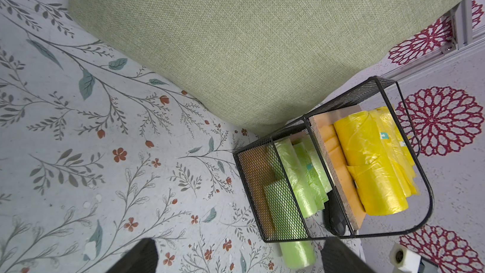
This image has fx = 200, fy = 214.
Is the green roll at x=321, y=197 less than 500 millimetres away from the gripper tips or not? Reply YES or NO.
YES

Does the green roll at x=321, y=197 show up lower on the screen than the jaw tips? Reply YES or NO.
NO

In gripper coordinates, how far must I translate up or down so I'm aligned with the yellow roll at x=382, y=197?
down: 97 millimetres

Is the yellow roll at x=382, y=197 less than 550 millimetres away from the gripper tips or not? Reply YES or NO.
YES

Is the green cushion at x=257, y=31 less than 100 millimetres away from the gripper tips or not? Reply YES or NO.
NO

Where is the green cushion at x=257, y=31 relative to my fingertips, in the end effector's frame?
right: 14 millimetres / up: 84 millimetres / forward: 178 millimetres

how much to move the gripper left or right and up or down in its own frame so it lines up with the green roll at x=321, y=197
right: 157 millimetres / down: 204 millimetres

